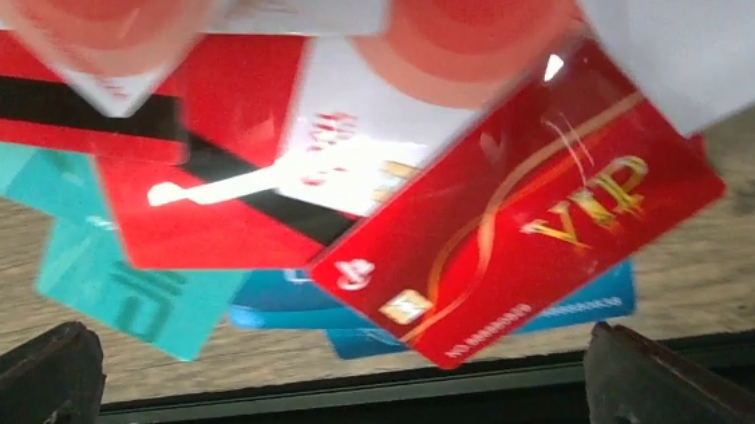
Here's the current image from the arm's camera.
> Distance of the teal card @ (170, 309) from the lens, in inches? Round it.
6 inches
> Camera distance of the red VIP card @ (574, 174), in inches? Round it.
5 inches
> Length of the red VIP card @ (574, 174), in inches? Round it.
3 inches
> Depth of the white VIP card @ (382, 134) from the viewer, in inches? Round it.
5 inches
